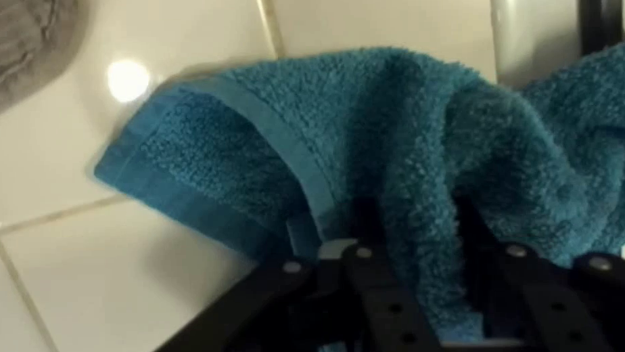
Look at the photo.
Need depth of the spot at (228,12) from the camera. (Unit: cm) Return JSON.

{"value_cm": 16.8}

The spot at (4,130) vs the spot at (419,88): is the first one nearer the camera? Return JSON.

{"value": false}

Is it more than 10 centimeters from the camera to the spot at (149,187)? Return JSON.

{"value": true}

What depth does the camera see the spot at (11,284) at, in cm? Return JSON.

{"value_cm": 17.8}

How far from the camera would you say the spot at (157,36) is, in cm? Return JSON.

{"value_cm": 16.5}

